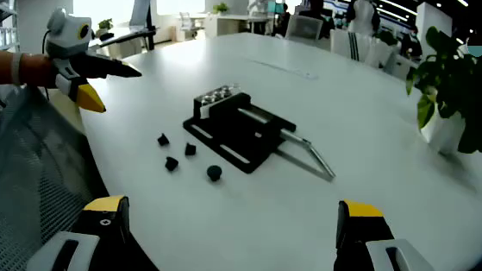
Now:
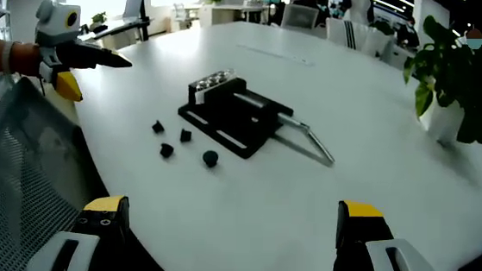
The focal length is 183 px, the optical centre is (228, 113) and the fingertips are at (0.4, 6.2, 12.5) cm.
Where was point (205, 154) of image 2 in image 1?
[209, 169]
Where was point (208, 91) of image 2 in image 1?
[213, 106]
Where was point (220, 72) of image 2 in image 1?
[225, 87]
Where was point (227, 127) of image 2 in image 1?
[231, 142]
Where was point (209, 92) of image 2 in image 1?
[214, 107]
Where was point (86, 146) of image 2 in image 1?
[91, 155]
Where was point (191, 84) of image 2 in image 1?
[197, 98]
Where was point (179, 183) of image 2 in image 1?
[183, 196]
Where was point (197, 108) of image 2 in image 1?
[202, 122]
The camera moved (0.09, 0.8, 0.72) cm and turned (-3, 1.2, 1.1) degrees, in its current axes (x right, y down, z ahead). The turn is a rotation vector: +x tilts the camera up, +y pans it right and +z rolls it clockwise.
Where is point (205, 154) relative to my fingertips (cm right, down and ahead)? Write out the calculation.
Same point in image 1: (209, 169)
Lens distortion: small
Corrected for the turn = (209, 169) rotated by (3, -1.2, -1.1) degrees = (206, 159)
Shift in y = 159 - 154 = 5 px, too small to triangulate
Depth by eye ≈ 21.7 cm
Right of the camera ≈ -2.8 cm
Down from the camera ≈ 5.0 cm
Offset = (right, down, depth) - fingertips = (-2.8, 5.0, 21.7) - (0.4, 6.2, 12.5) = (-3.2, -1.2, 9.2) cm
If I closed now, would that point be between the fingertips? no
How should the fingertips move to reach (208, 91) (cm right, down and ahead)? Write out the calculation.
Same point in image 1: (213, 106)
Lens distortion: small
Corrected for the turn = (213, 106) rotated by (3, -1.2, -1.1) degrees = (209, 97)
Shift in y = 97 - 91 = 6 px, too small to triangulate
Depth by eye ≈ 27.9 cm
Right of the camera ≈ -3.2 cm
Down from the camera ≈ -3.4 cm
Offset = (right, down, depth) - fingertips = (-3.2, -3.4, 27.9) - (0.4, 6.2, 12.5) = (-3.6, -9.6, 15.4) cm
If I closed now, would that point be between the fingertips? no
